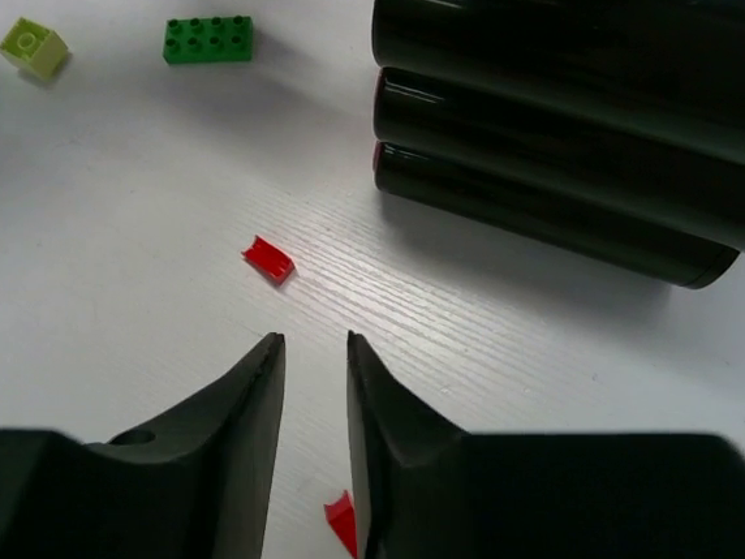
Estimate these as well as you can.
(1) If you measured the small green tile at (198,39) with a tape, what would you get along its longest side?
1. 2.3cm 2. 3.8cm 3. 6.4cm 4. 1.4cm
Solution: 3.
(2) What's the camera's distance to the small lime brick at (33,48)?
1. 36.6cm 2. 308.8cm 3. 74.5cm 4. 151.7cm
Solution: 1.
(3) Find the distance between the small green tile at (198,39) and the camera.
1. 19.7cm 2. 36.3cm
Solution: 2.
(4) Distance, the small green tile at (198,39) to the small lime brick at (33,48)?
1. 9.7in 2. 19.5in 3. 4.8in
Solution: 3.
